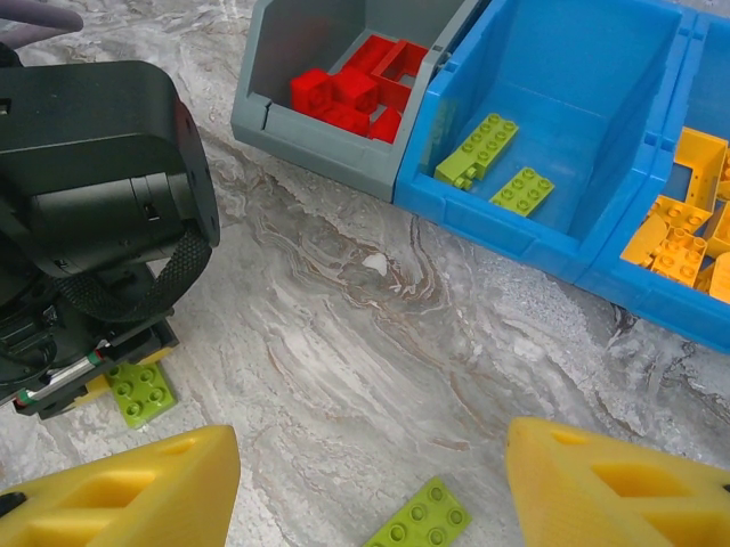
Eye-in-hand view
If the image were displayed upside down on a monitor, which of the orange lego at (645, 245) or the green lego at (143, 393) would a viewer see further down the screen?
The orange lego.
To pan the camera from the green lego at (143, 393) toward the orange lego at (645, 245), which way should it not turn, left or right?
Left.
Suppose a robot drags the green lego at (143, 393) a little to the right. Relative to the image, is that away from the centre or toward the centre?
Toward the centre.
With pixel x increasing to the right, is the image centre's x minus the orange lego at (645, 245)'s x-coordinate negative or positive?
Negative.
